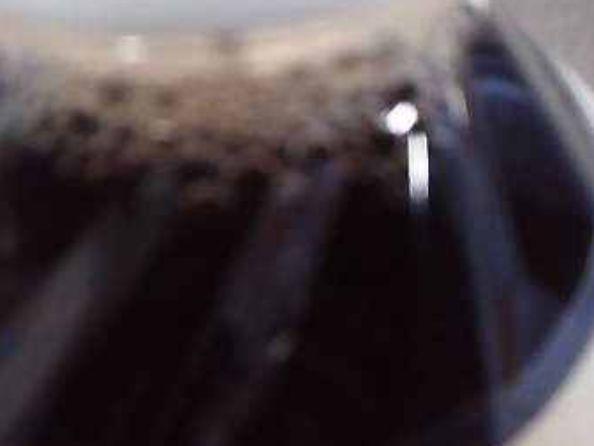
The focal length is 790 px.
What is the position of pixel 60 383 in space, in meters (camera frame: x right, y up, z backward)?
(-0.029, -0.020, -0.100)

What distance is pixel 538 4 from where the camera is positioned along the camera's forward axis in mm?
348

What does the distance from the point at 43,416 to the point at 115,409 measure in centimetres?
13.2

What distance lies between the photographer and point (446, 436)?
0.108 m

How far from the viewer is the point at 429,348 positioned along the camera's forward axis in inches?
4.49

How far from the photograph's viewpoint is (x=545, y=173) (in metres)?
0.291

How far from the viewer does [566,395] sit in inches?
9.08

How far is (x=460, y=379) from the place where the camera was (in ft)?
0.335

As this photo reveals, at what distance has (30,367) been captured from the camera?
0.734 feet

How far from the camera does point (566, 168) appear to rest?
0.293 meters

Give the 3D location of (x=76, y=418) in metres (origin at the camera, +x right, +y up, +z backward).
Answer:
(-0.028, -0.025, -0.103)

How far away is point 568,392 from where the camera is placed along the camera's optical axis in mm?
231

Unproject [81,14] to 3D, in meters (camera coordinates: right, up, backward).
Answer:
(-0.099, 0.096, -0.356)
